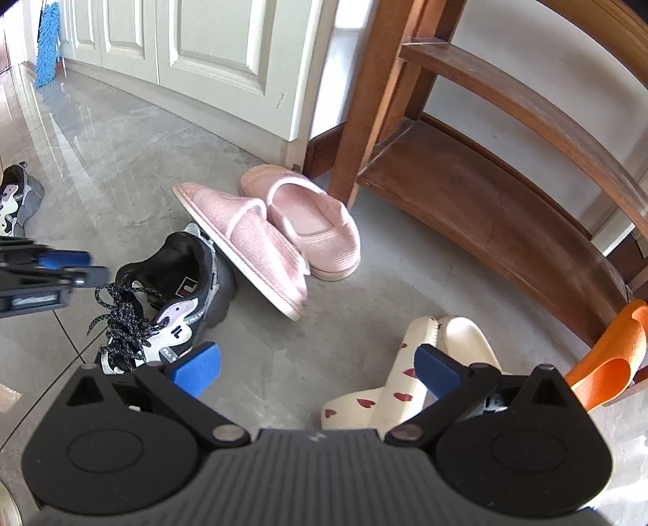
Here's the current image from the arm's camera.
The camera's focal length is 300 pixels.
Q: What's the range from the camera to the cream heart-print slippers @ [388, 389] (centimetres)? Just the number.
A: 25.0
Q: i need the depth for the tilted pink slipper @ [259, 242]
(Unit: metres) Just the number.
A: 0.302
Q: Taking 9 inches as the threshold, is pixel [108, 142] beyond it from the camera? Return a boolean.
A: True
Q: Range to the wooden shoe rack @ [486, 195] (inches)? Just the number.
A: 17.0
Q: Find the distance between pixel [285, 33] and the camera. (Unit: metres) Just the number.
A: 0.300
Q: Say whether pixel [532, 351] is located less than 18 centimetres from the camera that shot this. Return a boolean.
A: False
